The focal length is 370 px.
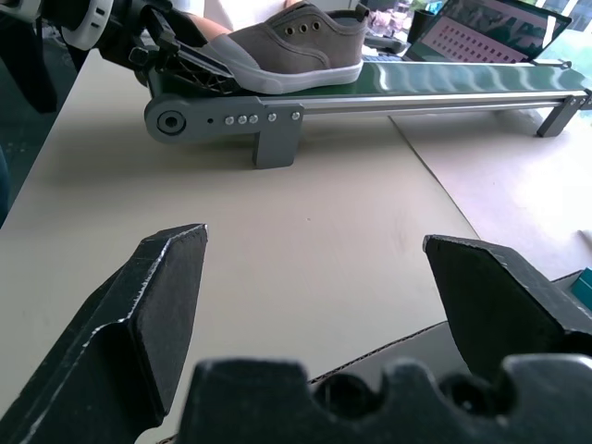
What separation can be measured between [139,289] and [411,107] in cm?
35.3

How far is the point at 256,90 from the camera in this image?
29.3cm

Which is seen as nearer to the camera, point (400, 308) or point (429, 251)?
point (429, 251)

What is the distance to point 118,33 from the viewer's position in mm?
256

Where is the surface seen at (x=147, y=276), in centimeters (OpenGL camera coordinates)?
(-2.7, -1.0, -6.7)

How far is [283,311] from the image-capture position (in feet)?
0.787

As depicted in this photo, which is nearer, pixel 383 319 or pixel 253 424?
pixel 253 424

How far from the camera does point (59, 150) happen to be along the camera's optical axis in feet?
1.001

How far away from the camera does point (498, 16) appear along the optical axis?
726mm

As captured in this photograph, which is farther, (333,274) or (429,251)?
(333,274)

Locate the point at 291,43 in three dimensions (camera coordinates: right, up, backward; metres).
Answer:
(-0.001, 0.146, -0.298)

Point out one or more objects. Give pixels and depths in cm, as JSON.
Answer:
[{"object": "shoe", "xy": [291, 46], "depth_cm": 29.8}]

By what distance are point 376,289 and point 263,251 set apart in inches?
3.46

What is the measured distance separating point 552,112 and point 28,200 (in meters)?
0.613

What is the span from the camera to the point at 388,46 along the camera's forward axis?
922 mm

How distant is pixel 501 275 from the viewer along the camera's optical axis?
7.1 cm

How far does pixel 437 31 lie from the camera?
85.5 cm

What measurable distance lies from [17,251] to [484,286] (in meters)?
0.262
